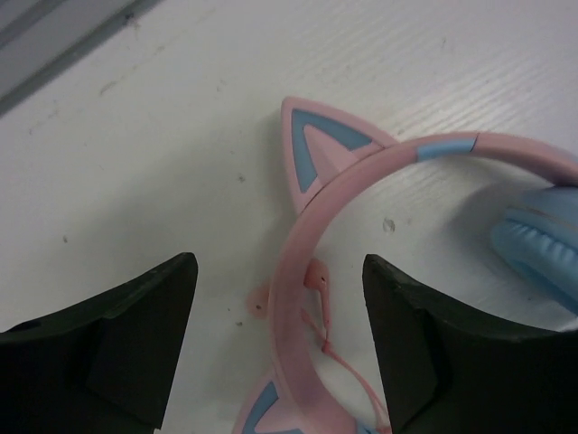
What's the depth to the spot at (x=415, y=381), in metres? Looking through the camera, the spot at (x=415, y=381) is about 0.086 metres away.
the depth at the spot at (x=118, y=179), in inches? The camera is separated from the spot at (x=118, y=179) by 7.5 inches.
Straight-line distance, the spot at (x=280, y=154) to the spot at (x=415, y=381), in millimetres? The distance of the spot at (x=280, y=154) from the spot at (x=415, y=381) is about 127 millimetres.
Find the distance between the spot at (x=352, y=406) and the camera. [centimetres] Measured from the camera, the spot at (x=352, y=406) is 19.7 centimetres away.
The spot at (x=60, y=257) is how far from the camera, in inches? The range from the camera to the spot at (x=60, y=257) is 7.8 inches.
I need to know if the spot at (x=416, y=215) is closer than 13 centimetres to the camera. nope
